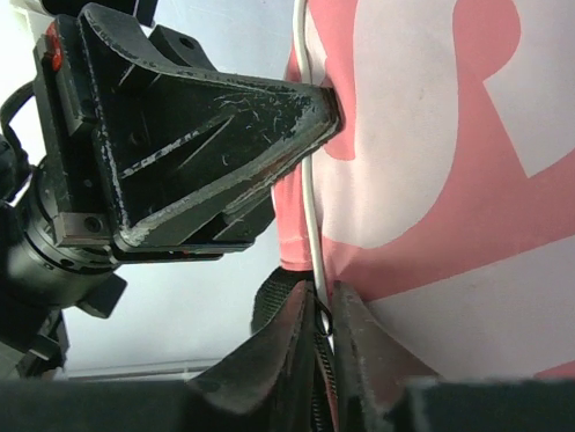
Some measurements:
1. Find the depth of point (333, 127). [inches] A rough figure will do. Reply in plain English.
In this image, the depth of point (333, 127) is roughly 6 inches.
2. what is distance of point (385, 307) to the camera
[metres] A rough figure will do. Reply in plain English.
Along the camera's viewing axis, point (385, 307) is 0.14 metres out.
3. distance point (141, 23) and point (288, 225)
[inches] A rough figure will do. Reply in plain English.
The real-world distance between point (141, 23) and point (288, 225) is approximately 6 inches.
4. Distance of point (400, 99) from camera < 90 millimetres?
No.
